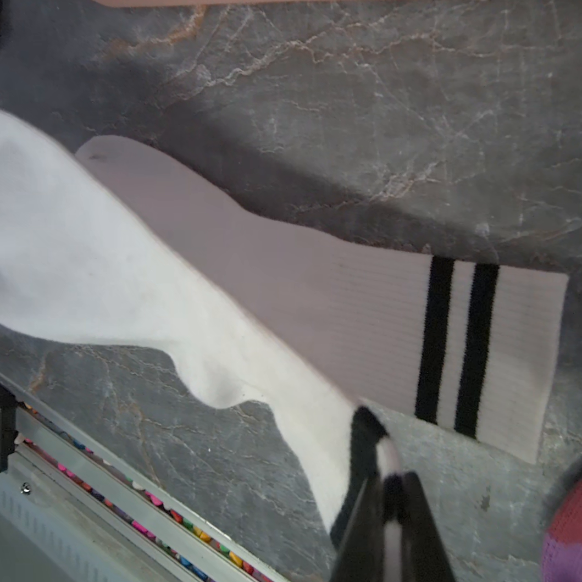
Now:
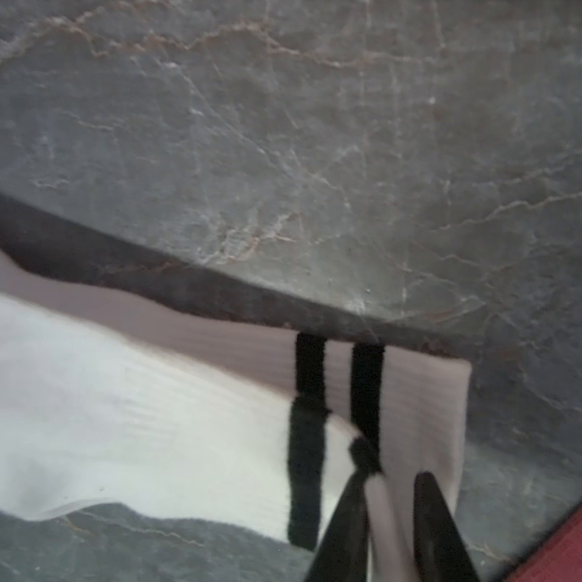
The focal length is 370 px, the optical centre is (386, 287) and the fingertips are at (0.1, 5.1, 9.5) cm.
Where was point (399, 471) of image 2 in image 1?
[502, 367]
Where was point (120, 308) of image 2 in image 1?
[303, 242]
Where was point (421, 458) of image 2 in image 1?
[522, 356]
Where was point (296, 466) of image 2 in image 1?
[426, 357]
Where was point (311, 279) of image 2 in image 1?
[449, 209]
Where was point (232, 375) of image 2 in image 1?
[380, 290]
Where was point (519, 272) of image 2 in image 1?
out of view
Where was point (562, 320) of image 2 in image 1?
out of view
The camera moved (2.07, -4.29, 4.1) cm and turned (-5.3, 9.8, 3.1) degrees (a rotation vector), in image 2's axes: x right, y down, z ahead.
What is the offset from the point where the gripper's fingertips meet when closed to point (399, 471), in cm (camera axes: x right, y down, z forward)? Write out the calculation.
Same point in image 1: (502, 367)
Lens distortion: small
With the camera's turn undone = (502, 367) rotated by (5.3, -9.8, -3.1) degrees = (437, 325)
Disparity in y = 325 - 471 = -146 px
Pixels from centre = 325 - 287 = 38 px
Depth = (focal length · move down - pixels from centre · move ahead) / disparity = (370 · (-4.29) - 38 · 4.1) / (-146) = (-1587.3 - 155.8) / (-146) = -1743.1 / (-146) = 11.9 cm
Right of the camera ≈ 0.4 cm
Down from the camera ≈ 5.6 cm
Offset = (right, down, depth) - fingertips = (0.4, 5.6, 11.9) - (0.1, 5.1, 9.5) = (0.3, 0.5, 2.4) cm
Would closing now pinch that exact spot? no
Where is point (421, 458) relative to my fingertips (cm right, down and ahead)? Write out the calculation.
Same point in image 1: (522, 356)
Lens distortion: small
With the camera's turn undone = (522, 356) rotated by (5.3, -9.8, -3.1) degrees = (455, 313)
Disparity in y = 313 - 458 = -145 px
Pixels from centre = 313 - 287 = 26 px
Depth = (focal length · move down - pixels from centre · move ahead) / disparity = (370 · (-4.29) - 26 · 4.1) / (-145) = (-1587.3 - 106.6) / (-145) = -1693.9 / (-145) = 11.7 cm
Right of the camera ≈ 1.1 cm
Down from the camera ≈ 5.0 cm
Offset = (right, down, depth) - fingertips = (1.1, 5.0, 11.7) - (0.1, 5.1, 9.5) = (1.0, -0.1, 2.2) cm
Would closing now pinch that exact spot? no
